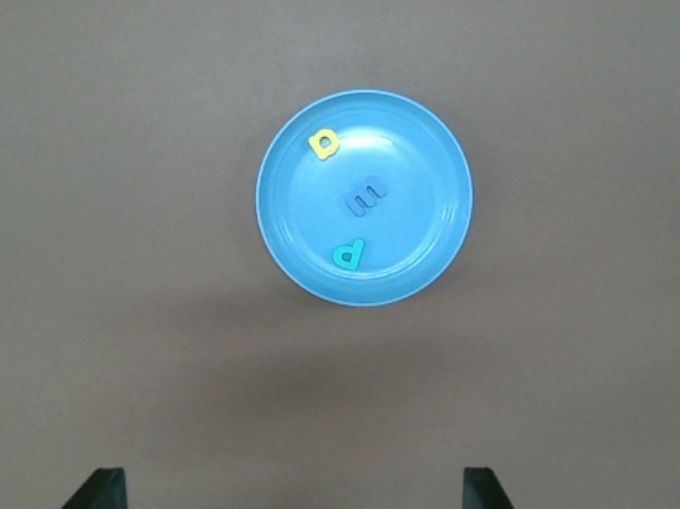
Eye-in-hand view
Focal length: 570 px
How far apart are the spot at pixel (676, 191) and the spot at pixel (44, 422) in real space, point to point?
Options: 146.0 cm | 691.2 cm | 67.1 cm | 317.6 cm
Answer: 67.1 cm
What's the spatial distance between the spot at pixel (234, 155) and the spot at pixel (180, 439)?
Options: 20.7 cm | 29.4 cm
Answer: 29.4 cm
Estimate how far from the lens the spot at pixel (518, 309) is.
Options: 105.0 cm | 56.9 cm
Answer: 56.9 cm
The spot at pixel (515, 59) is how far from the camera?
Options: 53.0 cm | 105.5 cm
Answer: 53.0 cm
